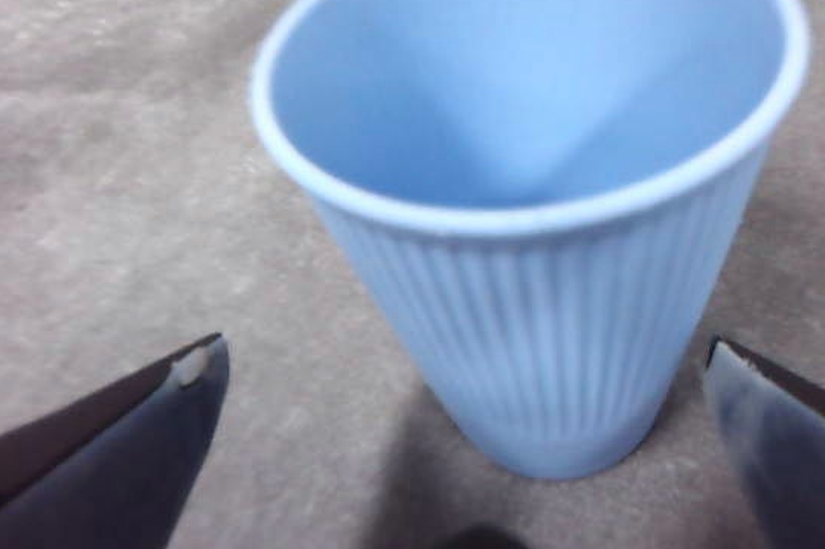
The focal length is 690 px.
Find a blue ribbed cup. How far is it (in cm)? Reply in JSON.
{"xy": [525, 105], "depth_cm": 15.5}
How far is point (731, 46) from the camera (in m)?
0.114
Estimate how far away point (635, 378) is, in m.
0.126
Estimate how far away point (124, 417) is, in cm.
9.6
